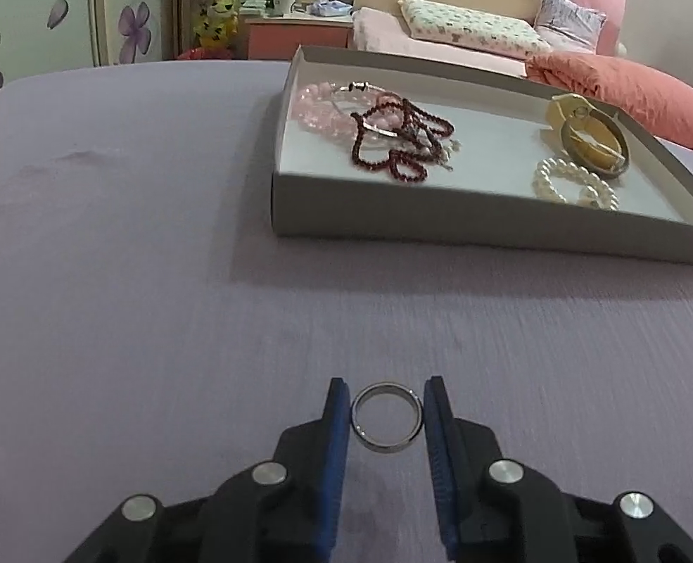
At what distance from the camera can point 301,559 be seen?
6.1 centimetres

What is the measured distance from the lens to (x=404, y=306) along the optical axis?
0.18 m

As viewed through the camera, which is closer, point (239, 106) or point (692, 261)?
point (692, 261)

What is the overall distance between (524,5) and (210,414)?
7.832ft

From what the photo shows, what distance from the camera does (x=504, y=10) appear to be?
178.9 cm

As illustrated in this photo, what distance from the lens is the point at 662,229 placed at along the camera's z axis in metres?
0.21

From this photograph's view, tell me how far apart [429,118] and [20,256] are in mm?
291

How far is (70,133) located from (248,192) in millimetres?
175

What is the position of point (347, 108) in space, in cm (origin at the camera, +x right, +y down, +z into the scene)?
(-0.1, -12.5, 29.6)

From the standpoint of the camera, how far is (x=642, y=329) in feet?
0.61

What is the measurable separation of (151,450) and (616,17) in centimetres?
271.8

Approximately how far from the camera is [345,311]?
0.18 meters

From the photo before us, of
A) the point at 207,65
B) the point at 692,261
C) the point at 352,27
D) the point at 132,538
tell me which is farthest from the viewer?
the point at 352,27

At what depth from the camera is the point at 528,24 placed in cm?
176.0

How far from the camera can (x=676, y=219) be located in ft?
0.90

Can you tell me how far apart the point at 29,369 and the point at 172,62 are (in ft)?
1.13

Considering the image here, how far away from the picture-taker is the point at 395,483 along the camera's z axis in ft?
0.42

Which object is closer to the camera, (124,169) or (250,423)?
(250,423)

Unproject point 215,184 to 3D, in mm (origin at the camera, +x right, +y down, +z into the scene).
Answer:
(-73, -54, 230)

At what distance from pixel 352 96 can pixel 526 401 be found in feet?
0.82

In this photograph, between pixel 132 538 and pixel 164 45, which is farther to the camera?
pixel 164 45

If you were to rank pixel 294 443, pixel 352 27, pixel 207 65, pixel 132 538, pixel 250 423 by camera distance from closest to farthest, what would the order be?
pixel 132 538
pixel 294 443
pixel 250 423
pixel 207 65
pixel 352 27

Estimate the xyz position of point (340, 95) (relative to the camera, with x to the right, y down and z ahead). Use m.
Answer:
(-0.007, -0.140, 0.305)
